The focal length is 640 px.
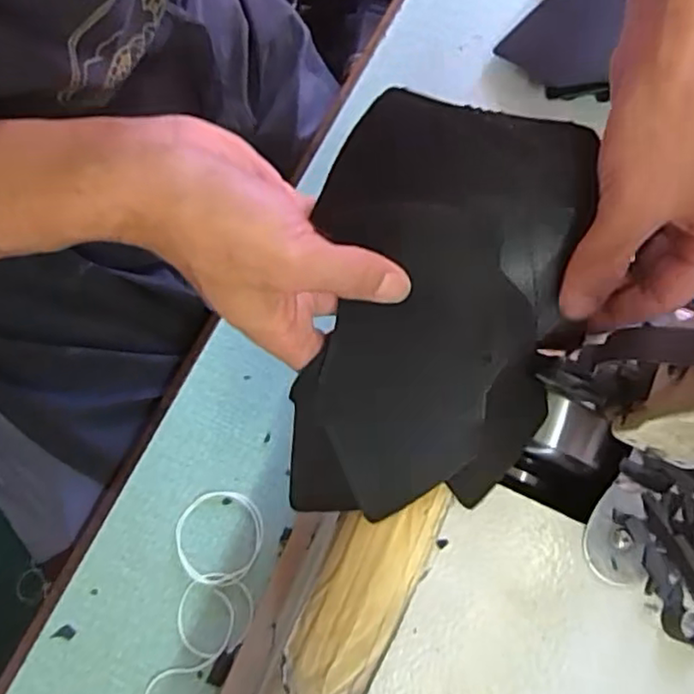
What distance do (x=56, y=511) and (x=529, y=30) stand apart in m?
0.51

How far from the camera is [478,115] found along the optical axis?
29.1 centimetres

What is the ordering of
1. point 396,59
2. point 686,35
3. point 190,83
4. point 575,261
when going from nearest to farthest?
1. point 686,35
2. point 575,261
3. point 190,83
4. point 396,59

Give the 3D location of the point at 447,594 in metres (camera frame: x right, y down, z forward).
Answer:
(0.045, 0.111, 0.287)

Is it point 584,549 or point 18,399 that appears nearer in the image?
point 584,549

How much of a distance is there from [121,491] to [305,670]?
202 mm

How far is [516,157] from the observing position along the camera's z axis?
0.29 m

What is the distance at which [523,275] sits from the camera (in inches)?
11.62

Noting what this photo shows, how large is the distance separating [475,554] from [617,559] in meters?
0.07

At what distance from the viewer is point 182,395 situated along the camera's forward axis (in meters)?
0.44

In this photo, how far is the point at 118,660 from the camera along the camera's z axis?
0.41 meters

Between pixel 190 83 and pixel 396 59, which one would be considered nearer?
pixel 190 83

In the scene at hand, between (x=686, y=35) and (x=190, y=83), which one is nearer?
(x=686, y=35)

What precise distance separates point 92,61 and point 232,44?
169mm

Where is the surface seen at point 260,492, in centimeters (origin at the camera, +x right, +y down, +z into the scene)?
(-5.8, 9.8, 43.3)

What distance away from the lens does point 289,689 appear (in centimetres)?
28.4

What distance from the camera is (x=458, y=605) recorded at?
0.29m

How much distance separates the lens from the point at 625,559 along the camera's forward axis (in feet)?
0.97

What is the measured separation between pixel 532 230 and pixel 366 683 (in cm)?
21.2

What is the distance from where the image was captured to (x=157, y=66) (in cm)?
37.2

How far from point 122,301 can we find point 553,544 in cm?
31.8

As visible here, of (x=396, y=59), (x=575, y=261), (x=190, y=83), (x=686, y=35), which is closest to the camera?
(x=686, y=35)

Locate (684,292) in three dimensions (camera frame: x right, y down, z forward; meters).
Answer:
(0.147, -0.024, 0.279)
